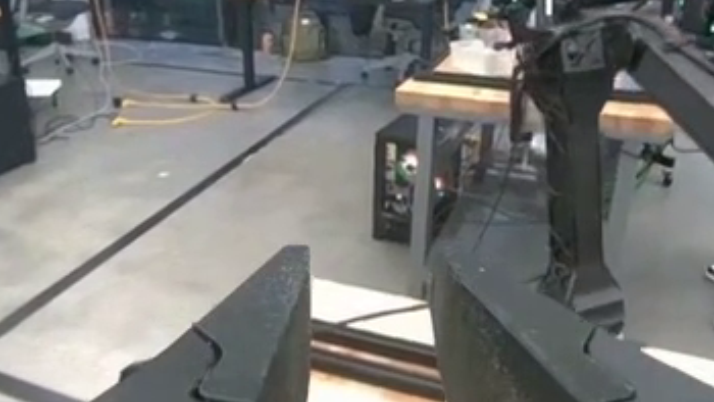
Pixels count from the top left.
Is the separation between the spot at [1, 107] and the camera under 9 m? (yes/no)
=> yes
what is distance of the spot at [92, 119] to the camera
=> Looks like 4.8 m.
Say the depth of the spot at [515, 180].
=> That's 3.5 m.
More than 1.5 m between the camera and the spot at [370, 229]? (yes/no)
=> yes
